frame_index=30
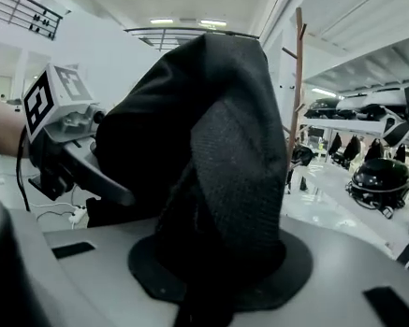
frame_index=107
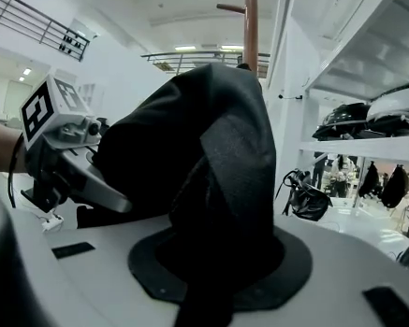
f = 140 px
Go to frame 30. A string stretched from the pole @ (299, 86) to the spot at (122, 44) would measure 3.10 metres.
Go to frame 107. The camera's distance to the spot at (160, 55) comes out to 3.85 metres.
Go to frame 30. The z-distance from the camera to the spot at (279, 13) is 1.06 metres.
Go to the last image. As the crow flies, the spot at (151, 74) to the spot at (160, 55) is 2.46 metres.
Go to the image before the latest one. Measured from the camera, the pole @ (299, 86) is 0.53 metres away.
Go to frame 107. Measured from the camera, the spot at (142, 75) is 2.33 metres away.
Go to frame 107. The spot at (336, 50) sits 0.31 metres from the camera.
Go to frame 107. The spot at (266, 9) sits 2.47 metres from the camera.
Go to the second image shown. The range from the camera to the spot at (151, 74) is 2.32 metres.
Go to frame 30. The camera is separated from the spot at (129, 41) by 1.93 metres.
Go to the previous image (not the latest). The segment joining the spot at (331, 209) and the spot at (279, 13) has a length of 2.59 metres.
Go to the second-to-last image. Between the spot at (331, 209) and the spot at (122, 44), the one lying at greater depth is the spot at (122, 44).
